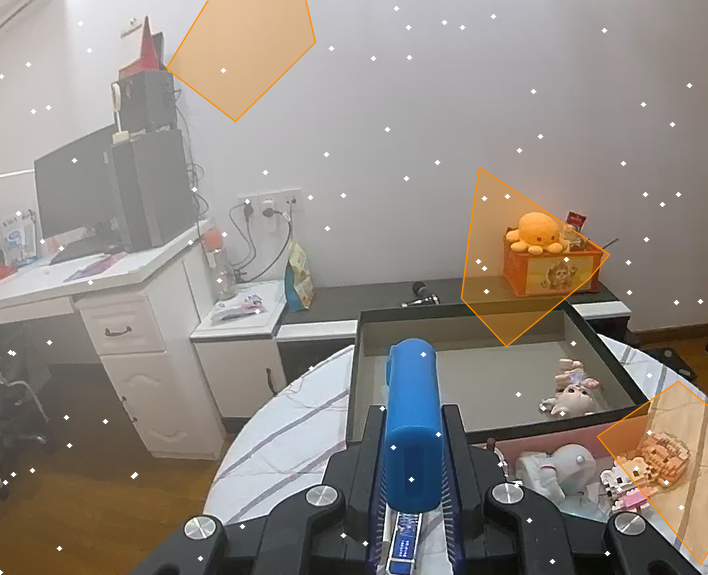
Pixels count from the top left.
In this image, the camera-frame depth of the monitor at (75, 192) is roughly 1.3 m.
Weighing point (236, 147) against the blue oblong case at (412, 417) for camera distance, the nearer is the blue oblong case at (412, 417).
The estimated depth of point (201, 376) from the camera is 1.3 m.
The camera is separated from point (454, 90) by 1.2 m.
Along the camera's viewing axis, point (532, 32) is 1.1 m out.
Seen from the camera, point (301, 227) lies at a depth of 1.5 m.
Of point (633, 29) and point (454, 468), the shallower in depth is point (454, 468).
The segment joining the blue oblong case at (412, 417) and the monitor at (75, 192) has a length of 1.7 m.
